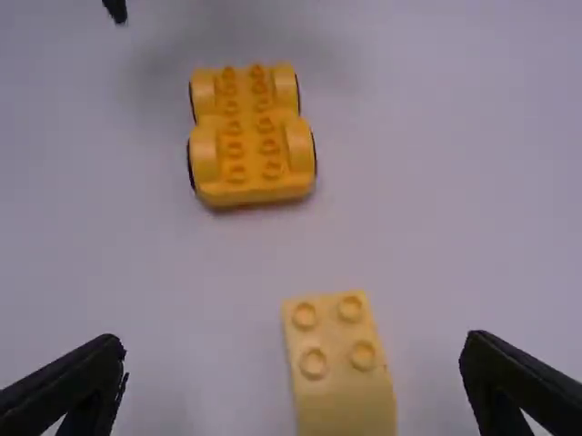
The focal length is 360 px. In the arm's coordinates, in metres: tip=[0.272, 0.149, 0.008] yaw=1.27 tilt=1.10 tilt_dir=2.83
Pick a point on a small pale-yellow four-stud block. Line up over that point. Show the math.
Small pale-yellow four-stud block: pixel (346, 400)
Spot straight below the gripper: (292, 374)
Offset right in the picture ≈ 0.017 m
Offset up in the picture ≈ -0.006 m
Picture right, in the arm's axes = (cos(yaw), sin(yaw)) = (cos(1.27), sin(1.27)) = (0.296, 0.955)
Picture up, in the arm's axes = (-sin(yaw), cos(yaw)) = (-0.955, 0.296)
Move = offset right × picture right + offset up × picture up = 0.017 × (0.296, 0.955) + (-0.006) × (-0.955, 0.296) = (0.011, 0.014) m
Target = tip + move = (0.272, 0.149) + (0.011, 0.014) = (0.283, 0.163) m
Distance to move = √(0.011² + 0.014²) = 0.018 m
Lined up to begin with (within 0.02 m)? 0.018 < 0.02, so yes
